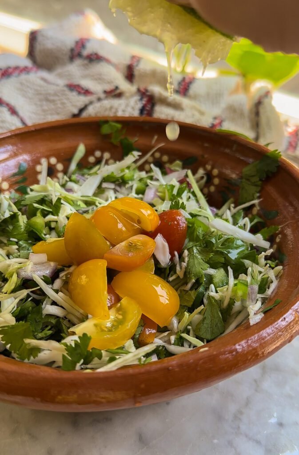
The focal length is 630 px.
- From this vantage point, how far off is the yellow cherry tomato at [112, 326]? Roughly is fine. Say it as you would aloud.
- Twenty-seven centimetres
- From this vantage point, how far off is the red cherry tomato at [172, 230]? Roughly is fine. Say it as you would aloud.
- Thirty-one centimetres
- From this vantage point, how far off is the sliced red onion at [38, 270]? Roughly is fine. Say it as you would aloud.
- Thirty centimetres
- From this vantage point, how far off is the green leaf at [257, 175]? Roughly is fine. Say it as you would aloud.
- Thirty-five centimetres
